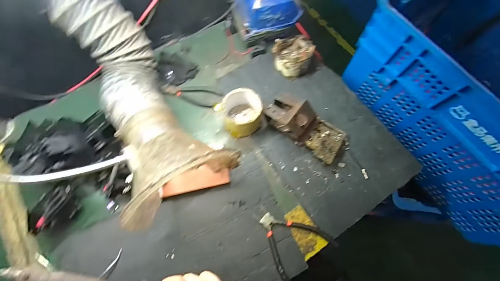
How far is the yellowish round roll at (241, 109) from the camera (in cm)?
49.8
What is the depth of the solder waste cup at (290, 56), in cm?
55.5
